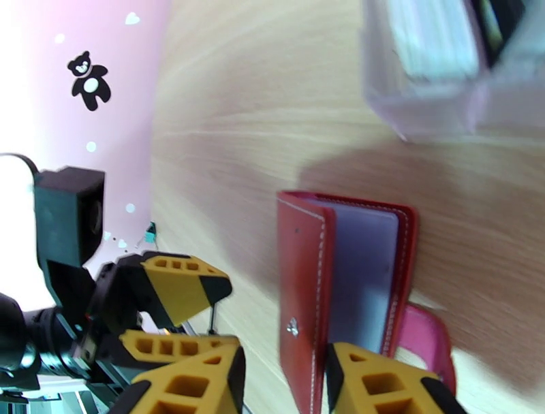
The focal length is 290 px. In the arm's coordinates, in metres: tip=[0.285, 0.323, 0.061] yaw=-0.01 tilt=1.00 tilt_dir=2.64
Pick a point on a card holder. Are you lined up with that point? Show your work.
Card holder: pixel (347, 250)
Going straight down, the gripper lands at: (310, 347)
Offset right in the image ~ -0.010 m (as if seen from straight overhead; perspective puts the point's pixel right of the landing spot)
Offset up in the image ~ 0.031 m
Image right, in the arm's axes = (cos(yaw), sin(yaw)) = (cos(-0.01), sin(-0.01)) = (1.000, -0.010)
Image up, in the arm's axes = (-sin(yaw), cos(yaw)) = (0.010, 1.000)
Move = offset right * image right + offset up * image up = -0.010 * (1.000, -0.010) + 0.031 * (0.010, 1.000) = (-0.010, 0.031) m
Goal = tip + move = (0.285, 0.323) + (-0.010, 0.031) = (0.275, 0.354) m
Distance to move = sqrt((-0.010)**2 + 0.031**2) = 0.033 m
Lined up (within 0.02 m)? 0.033 >= 0.02, so no
